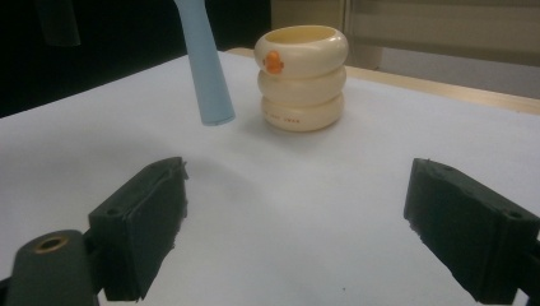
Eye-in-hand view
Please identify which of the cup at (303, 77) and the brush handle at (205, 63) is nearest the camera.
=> The brush handle.
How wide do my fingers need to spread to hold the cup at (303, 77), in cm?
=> 9.7 centimeters.
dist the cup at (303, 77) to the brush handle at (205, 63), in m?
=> 0.103 meters.
